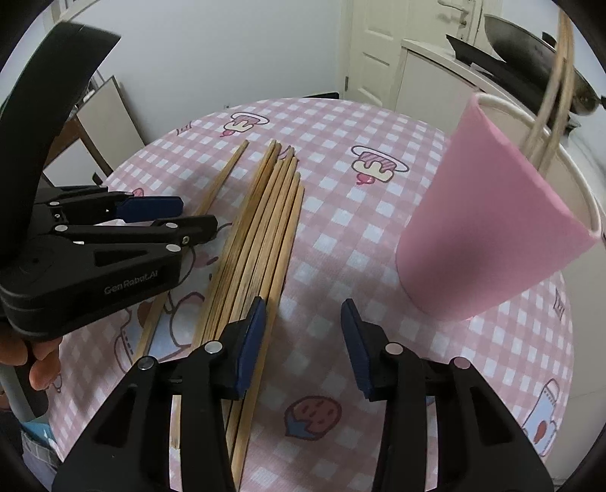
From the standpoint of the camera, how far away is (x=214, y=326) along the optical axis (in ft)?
0.410

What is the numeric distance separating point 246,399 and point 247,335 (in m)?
0.049

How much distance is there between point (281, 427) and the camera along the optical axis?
0.323 feet

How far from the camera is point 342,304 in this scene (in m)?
0.132

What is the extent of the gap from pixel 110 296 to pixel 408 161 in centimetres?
23.1

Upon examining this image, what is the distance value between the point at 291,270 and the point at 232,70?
143.2cm

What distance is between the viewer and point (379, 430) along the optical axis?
9.4 cm

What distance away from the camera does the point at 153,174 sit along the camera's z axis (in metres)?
0.196

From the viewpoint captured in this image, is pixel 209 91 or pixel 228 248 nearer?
pixel 228 248

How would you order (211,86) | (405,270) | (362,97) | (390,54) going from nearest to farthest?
(405,270) < (390,54) < (211,86) < (362,97)

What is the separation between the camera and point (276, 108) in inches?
9.55

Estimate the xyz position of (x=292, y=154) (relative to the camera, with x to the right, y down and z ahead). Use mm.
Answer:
(-8, -81, 194)

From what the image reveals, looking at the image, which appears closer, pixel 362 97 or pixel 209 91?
pixel 209 91

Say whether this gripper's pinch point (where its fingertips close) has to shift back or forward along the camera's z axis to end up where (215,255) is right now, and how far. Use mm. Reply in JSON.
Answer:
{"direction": "forward", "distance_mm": 21}

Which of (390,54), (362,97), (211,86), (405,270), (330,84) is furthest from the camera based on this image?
(330,84)

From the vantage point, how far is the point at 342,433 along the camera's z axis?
0.313 feet

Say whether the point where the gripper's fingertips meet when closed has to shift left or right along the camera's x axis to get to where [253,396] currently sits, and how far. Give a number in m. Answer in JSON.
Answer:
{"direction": "left", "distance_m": 0.027}

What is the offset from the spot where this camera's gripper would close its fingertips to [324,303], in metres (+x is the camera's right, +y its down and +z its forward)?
(0.012, -0.004, 0.004)

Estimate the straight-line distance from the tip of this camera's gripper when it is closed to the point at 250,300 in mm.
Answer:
31

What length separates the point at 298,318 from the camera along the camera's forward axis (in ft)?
0.424

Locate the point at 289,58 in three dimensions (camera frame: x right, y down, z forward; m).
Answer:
(-0.072, -1.148, 1.085)

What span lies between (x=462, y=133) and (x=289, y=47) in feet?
4.899

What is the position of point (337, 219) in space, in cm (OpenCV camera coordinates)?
(2.5, -1.9, 16.1)

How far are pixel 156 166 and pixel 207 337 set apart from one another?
0.188 m

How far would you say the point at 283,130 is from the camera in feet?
0.712

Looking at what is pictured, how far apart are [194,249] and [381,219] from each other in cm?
13.3

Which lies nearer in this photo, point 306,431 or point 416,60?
point 306,431
